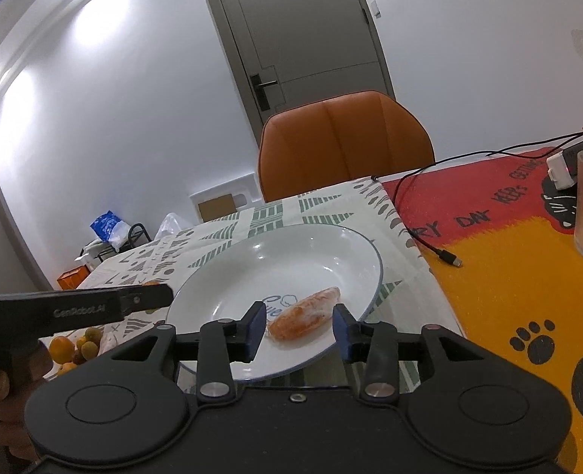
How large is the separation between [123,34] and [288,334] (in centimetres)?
209.0

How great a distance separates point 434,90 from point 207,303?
1.258 m

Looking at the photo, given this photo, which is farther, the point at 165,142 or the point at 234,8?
the point at 165,142

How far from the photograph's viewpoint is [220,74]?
1444 mm

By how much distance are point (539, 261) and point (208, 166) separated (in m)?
1.763

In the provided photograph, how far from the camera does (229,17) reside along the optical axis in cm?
127.0

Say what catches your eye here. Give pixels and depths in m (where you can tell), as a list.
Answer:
- segment [305, 318]: 0.220 m
- black cable [429, 245]
- plate [290, 256]: 0.320 m

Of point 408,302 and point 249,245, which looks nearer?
point 408,302

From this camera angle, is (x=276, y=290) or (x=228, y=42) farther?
(x=228, y=42)

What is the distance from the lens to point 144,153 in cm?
165.4

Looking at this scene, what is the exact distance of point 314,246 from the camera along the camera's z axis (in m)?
0.309

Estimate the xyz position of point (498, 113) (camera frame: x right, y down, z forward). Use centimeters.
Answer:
(65.7, -39.9, 65.5)

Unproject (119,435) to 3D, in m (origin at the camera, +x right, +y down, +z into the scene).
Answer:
(-0.033, 0.037, 0.036)

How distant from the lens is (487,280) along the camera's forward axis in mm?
212

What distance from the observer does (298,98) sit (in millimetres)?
1517

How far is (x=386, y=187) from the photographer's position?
45.5 centimetres

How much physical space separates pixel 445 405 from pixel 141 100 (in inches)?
78.37

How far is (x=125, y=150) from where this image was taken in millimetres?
1634
